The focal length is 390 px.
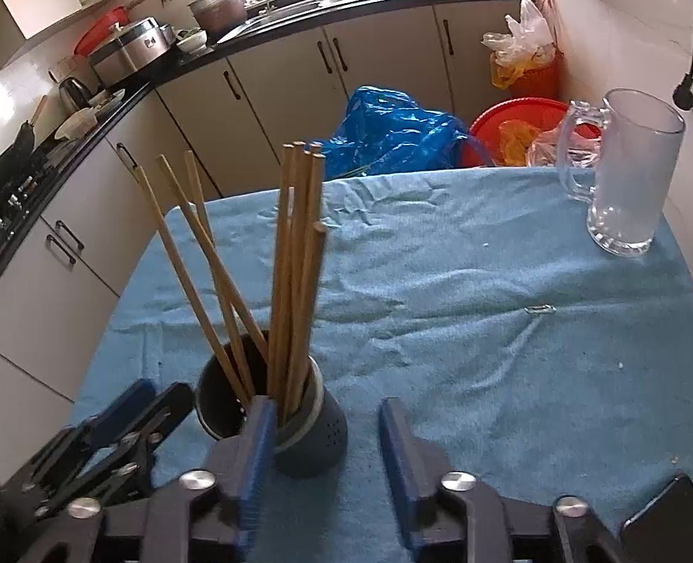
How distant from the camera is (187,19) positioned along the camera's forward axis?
1.449m

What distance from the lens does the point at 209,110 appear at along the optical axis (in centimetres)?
136.1

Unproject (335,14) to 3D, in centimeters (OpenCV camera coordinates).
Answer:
(-2.1, -87.3, 103.0)

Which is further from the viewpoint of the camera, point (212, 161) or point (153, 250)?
point (212, 161)

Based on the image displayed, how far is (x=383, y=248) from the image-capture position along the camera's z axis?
406mm

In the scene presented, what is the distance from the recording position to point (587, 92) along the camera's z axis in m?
0.723

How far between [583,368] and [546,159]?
559 millimetres

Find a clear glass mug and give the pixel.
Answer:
(628, 170)

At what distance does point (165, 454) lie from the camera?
1.022ft

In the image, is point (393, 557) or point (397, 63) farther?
point (397, 63)

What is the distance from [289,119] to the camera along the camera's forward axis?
1.381m

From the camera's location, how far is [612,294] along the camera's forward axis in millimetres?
298

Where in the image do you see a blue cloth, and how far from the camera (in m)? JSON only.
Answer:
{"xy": [488, 314], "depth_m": 0.323}

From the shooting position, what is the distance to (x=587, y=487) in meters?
0.210

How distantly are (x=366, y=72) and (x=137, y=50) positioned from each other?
2.908 feet

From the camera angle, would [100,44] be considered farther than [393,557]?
Yes

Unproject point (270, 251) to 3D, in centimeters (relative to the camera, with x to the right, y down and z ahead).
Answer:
(-9.0, -3.6, 44.9)

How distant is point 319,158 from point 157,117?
148.7cm

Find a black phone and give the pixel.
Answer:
[685,545]

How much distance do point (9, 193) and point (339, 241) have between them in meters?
1.164
